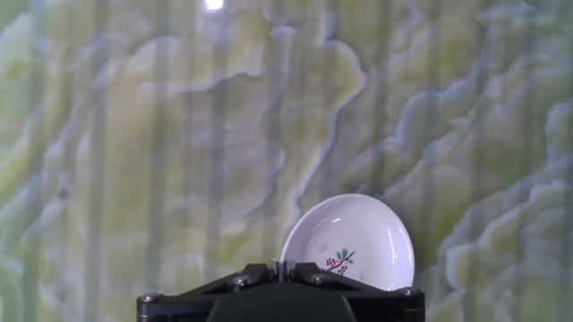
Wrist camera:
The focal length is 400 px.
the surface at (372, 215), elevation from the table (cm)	2
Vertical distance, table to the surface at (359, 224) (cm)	2
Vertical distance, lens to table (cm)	29
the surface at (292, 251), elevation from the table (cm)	2
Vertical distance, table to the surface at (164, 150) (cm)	0
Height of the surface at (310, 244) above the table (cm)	2
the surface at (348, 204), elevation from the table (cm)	2
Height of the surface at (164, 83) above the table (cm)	0
